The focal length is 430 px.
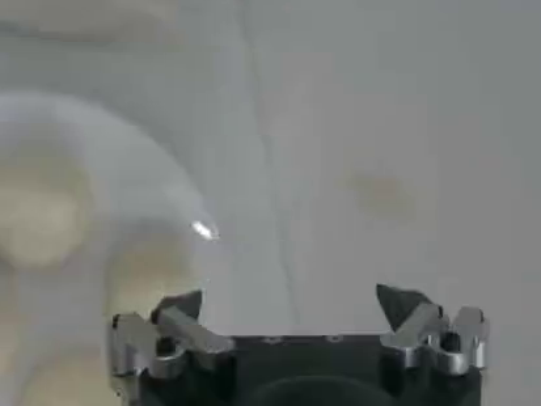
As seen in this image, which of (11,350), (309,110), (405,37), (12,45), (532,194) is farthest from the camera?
(309,110)

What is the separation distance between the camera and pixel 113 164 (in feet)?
1.188

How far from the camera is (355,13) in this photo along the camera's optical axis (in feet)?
1.652

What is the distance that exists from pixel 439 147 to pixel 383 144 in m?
0.062

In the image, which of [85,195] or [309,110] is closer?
[85,195]

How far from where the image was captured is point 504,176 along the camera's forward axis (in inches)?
16.07

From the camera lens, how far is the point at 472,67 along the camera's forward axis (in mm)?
427

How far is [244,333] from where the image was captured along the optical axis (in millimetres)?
457

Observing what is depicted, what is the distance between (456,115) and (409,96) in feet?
0.184

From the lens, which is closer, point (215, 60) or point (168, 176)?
point (168, 176)

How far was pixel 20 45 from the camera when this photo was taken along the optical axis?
32.4 centimetres

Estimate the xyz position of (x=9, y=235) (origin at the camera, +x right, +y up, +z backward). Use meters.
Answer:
(-0.178, -0.022, -0.290)

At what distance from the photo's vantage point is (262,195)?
52.5 centimetres

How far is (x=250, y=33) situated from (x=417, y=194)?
30.7 cm

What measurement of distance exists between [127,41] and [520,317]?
1.496 feet

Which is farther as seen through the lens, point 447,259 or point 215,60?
point 215,60

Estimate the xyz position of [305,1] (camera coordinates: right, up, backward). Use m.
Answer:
(0.046, 0.260, -0.546)

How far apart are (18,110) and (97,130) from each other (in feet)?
0.201

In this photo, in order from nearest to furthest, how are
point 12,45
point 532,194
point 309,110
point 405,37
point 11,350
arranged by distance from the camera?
point 11,350, point 12,45, point 532,194, point 405,37, point 309,110

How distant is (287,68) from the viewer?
55.9 centimetres

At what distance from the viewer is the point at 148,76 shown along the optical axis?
0.418 m

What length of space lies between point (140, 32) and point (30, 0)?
0.107 m

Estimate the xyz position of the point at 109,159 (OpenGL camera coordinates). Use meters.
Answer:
(-0.136, 0.037, -0.359)
